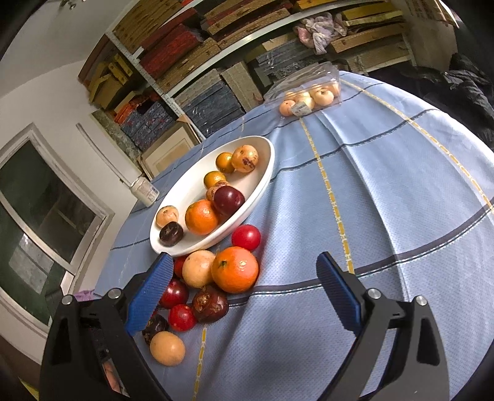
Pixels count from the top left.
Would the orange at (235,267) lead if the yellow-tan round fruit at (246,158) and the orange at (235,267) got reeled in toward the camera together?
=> yes
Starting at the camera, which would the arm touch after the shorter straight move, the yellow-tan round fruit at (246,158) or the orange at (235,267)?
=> the orange
